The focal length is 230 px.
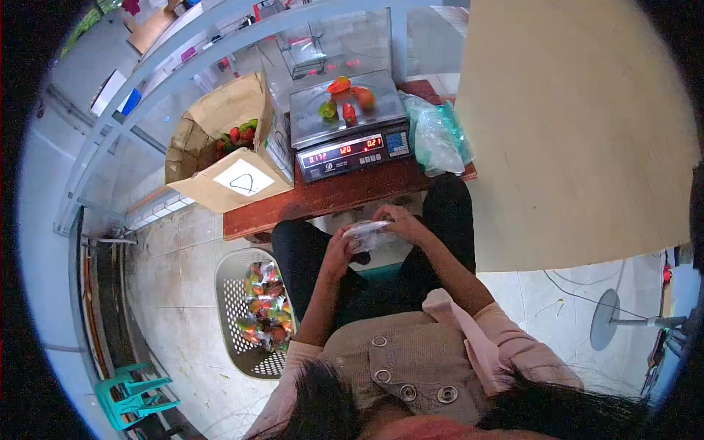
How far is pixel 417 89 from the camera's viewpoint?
0.72m

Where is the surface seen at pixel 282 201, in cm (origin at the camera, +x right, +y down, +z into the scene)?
(-25.2, -4.6, 68.9)

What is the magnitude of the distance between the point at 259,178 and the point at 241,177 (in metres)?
0.05

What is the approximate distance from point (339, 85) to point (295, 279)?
0.57 m

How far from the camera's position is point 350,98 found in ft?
2.00

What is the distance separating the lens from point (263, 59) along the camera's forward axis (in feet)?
9.08

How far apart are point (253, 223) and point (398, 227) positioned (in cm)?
47.4

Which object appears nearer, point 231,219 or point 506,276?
point 231,219

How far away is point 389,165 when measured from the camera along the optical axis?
64.4 centimetres

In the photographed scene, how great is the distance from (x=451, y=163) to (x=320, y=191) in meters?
0.40

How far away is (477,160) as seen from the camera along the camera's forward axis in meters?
0.65

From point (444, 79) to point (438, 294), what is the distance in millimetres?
1360

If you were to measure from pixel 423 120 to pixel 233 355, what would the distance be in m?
1.04

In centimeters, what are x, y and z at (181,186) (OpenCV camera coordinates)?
(-47.8, -7.9, 45.5)

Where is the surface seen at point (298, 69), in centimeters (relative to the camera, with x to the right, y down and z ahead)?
(-110.2, -255.1, 323.0)

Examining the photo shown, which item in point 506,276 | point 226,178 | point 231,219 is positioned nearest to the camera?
point 226,178

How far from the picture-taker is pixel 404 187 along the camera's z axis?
0.65 meters

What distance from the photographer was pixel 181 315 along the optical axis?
1047 mm

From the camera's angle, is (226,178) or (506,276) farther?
(506,276)

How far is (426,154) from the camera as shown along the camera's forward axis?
61.1cm

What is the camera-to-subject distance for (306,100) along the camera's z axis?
64.1 cm

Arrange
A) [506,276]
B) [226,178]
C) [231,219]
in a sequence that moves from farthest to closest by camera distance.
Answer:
[506,276] > [231,219] > [226,178]
